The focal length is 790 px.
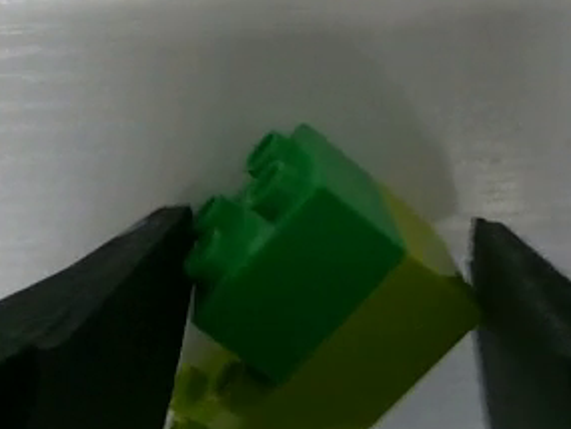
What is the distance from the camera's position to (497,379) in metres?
0.115

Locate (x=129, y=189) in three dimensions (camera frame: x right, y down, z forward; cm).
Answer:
(-2.9, -0.5, 15.2)

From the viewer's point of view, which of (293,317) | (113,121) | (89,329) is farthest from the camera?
(113,121)

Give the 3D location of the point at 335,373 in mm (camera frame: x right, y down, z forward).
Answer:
(8, 25, 129)

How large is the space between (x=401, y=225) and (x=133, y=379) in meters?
0.049

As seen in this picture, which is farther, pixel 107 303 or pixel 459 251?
pixel 459 251

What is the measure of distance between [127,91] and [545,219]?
0.289ft

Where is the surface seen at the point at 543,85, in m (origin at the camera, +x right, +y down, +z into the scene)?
(0.051, -0.025, 0.150)

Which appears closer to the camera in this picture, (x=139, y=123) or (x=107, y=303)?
(x=107, y=303)

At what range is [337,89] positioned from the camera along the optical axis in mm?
147

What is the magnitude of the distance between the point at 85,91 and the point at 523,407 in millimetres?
92

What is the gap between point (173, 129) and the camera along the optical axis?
14.8cm

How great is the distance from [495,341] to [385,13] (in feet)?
0.206

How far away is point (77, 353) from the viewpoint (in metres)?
0.095

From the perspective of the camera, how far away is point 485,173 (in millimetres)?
156

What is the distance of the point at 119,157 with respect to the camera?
149 mm

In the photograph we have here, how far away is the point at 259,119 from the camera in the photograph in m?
0.148

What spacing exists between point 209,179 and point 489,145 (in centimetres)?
5.6

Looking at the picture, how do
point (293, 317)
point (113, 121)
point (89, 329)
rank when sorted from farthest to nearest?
1. point (113, 121)
2. point (293, 317)
3. point (89, 329)

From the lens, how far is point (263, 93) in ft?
0.479

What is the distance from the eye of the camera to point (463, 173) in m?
0.156

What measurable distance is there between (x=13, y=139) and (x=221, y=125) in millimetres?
37

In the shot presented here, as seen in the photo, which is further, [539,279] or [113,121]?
[113,121]
